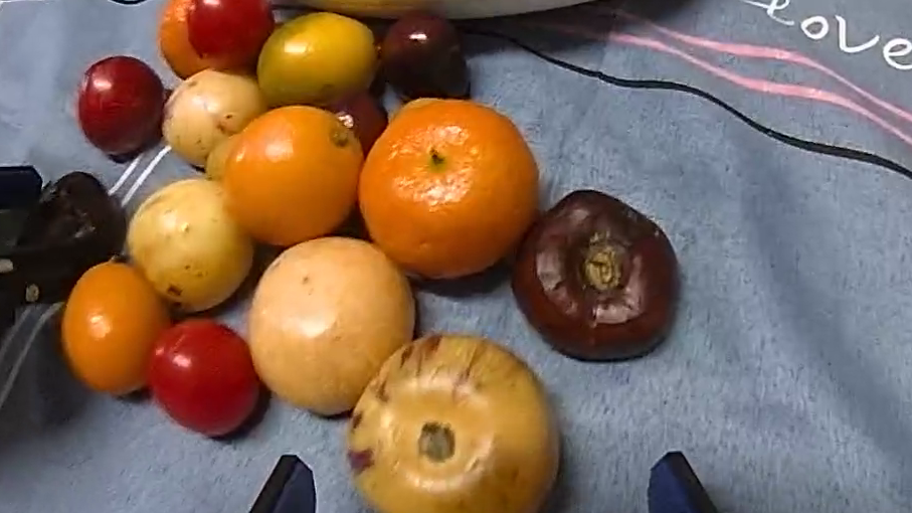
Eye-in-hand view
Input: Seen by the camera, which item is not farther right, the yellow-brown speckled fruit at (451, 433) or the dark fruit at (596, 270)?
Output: The yellow-brown speckled fruit
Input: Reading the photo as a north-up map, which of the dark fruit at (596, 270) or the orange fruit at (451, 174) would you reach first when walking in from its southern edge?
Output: The dark fruit
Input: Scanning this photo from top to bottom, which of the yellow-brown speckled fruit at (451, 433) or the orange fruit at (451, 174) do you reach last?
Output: The yellow-brown speckled fruit
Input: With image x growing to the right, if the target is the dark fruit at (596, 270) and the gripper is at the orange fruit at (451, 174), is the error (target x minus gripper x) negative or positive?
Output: Positive
